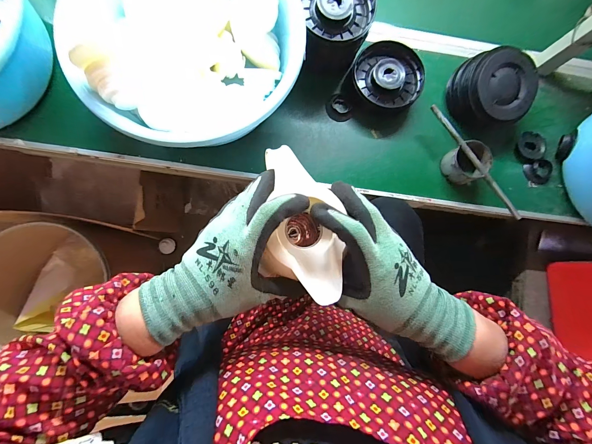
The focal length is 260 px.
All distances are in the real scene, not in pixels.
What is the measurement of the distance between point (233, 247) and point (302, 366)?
13.6cm

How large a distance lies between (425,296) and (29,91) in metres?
0.700

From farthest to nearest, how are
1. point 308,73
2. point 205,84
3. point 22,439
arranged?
point 308,73, point 205,84, point 22,439

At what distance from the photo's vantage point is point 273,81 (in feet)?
1.681

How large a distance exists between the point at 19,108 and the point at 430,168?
0.798 metres

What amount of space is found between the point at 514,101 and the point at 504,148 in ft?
0.363

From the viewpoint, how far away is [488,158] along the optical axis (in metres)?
0.536

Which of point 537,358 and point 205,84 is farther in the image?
point 205,84

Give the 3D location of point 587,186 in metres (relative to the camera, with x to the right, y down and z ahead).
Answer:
(0.597, -0.073, 0.539)

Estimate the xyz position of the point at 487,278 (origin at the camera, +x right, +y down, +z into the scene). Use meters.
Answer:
(0.672, 0.198, 0.925)

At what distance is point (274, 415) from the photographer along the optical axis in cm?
20.3

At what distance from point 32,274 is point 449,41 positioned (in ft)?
5.176

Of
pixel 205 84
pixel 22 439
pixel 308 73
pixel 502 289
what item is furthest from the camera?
pixel 502 289

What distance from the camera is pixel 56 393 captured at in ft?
0.704

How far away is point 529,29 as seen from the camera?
0.932 meters

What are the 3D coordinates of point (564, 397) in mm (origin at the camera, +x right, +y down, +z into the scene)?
(243, 160, 239)

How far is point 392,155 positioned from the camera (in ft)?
1.836

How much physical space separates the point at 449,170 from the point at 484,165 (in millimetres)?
65

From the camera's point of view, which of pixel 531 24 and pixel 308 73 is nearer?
pixel 308 73

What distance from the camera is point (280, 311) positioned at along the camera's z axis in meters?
0.436

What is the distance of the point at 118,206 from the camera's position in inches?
41.17

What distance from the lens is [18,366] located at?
222 millimetres
